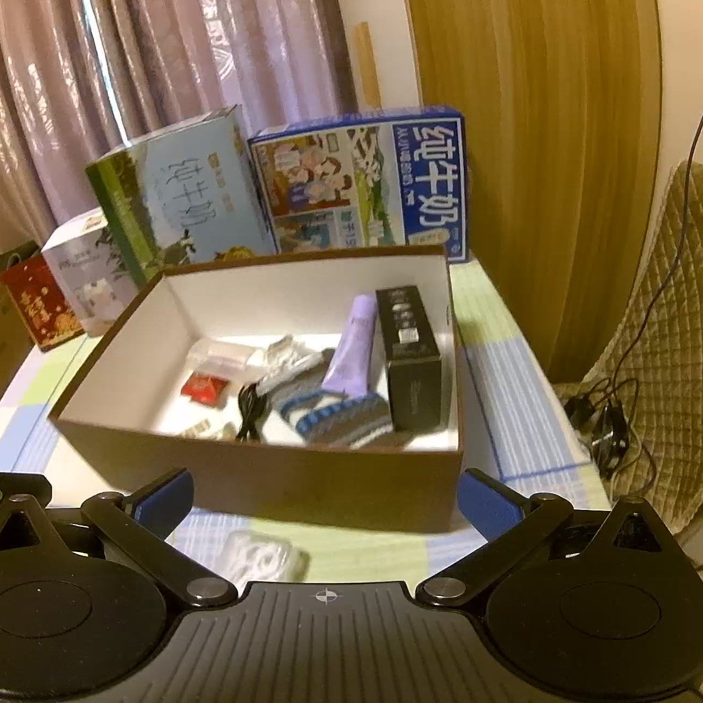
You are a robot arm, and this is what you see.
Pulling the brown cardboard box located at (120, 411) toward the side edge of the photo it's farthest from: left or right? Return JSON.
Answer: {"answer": "right"}
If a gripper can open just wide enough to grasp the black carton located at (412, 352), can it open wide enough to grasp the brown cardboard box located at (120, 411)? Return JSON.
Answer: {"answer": "no"}
